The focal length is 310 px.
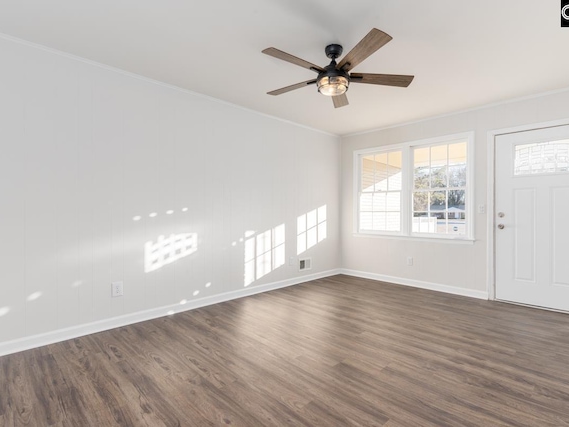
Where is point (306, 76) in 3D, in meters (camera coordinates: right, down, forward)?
(0.23, -1.42, 3.21)

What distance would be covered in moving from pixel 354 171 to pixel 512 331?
337cm

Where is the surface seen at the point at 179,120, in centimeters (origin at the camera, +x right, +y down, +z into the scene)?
(-121, -107, 361)

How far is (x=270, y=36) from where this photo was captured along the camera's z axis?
2.52 metres

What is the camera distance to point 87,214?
297cm

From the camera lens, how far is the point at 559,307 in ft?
11.6

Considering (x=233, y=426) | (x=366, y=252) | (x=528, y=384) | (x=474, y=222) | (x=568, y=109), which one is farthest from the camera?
(x=366, y=252)

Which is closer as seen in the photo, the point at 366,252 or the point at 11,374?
the point at 11,374

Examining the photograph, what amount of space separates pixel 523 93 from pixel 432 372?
3465mm

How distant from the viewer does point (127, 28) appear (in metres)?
2.46

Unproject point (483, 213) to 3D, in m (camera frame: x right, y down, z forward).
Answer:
(2.68, 0.00, 4.11)

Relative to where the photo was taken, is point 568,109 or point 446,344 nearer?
point 446,344

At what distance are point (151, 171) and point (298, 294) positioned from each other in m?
2.47

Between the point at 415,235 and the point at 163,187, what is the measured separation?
370 centimetres

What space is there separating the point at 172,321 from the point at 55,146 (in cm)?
199

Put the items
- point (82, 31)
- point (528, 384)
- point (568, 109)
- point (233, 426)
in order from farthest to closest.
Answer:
point (568, 109), point (82, 31), point (528, 384), point (233, 426)

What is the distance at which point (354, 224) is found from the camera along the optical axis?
556 cm

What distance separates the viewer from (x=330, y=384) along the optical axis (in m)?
2.07

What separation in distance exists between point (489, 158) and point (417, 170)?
3.34 ft

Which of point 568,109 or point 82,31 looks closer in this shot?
point 82,31

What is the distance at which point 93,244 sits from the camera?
300 cm

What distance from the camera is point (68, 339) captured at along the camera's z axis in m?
2.83

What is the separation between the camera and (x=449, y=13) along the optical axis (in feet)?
7.23
